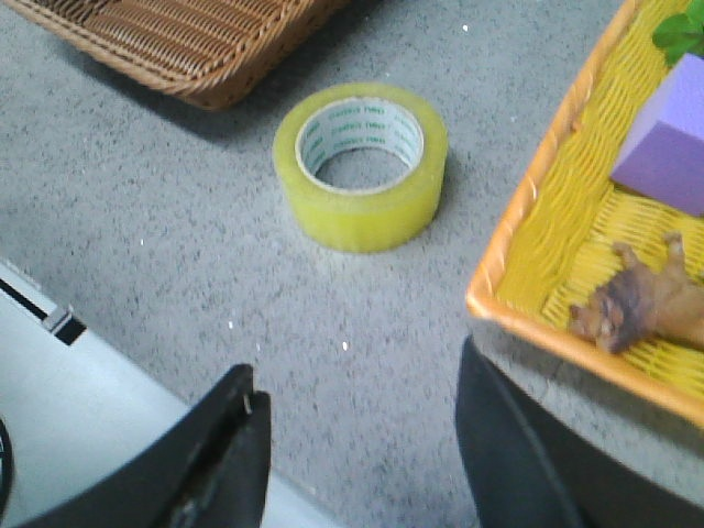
Operator: Estimate the vertical offset, in the gripper frame, from the end-effector axis to the tape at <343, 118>.
Robot: 2.5 cm up.
Operator: If the gripper were to line up with the purple block, would it shift left or right?
Robot: Right.
Operator: Is the bright yellow woven basket at <548, 255> still farther away than 40 cm along the line the tool tip is pointing? True or false?
Robot: False.
Operator: Exercise: find the lateral displacement from the fingertips to the bright yellow woven basket at <548, 255>.
Robot: 10.8 cm right.
Operator: Where does the tape sit laterally compared with the fingertips?
Robot: 0.8 cm left.
